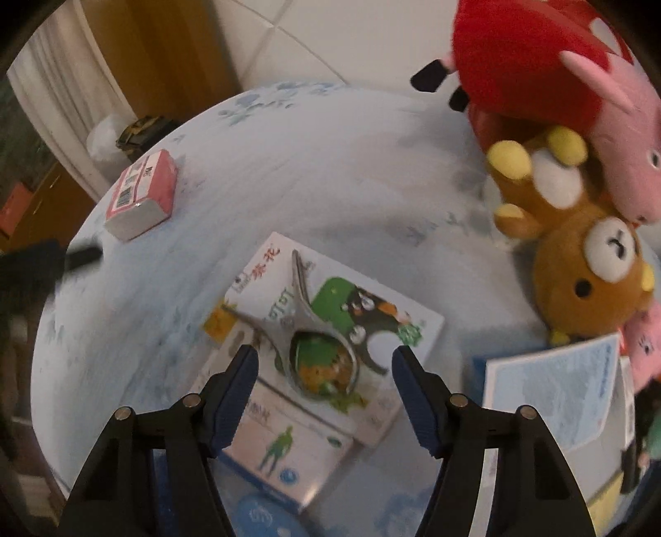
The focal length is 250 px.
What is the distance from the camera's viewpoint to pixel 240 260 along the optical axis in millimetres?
223

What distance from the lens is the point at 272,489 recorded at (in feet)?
0.415

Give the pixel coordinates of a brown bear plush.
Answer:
(587, 264)

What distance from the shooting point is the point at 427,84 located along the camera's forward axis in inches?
4.79

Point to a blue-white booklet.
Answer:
(550, 388)

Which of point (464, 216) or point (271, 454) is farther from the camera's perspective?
point (464, 216)

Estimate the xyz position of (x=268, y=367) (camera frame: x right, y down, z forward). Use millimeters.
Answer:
(-39, 59, 166)

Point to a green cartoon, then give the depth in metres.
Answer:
(397, 326), 0.169 metres

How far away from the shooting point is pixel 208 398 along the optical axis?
0.074m

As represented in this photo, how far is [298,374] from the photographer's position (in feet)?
0.534

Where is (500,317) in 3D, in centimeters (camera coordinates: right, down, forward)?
(14.4, 2.9, 17.2)

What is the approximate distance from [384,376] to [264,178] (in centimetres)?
23.6

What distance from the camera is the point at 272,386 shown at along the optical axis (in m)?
0.160

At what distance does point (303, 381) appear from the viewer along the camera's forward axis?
0.161 m

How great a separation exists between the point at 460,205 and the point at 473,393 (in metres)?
0.176

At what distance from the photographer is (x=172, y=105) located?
446 millimetres

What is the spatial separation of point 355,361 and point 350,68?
487mm

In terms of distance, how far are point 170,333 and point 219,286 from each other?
0.216 ft

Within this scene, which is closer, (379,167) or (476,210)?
(476,210)

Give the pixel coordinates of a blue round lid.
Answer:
[265, 516]

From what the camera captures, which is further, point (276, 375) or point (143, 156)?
point (143, 156)
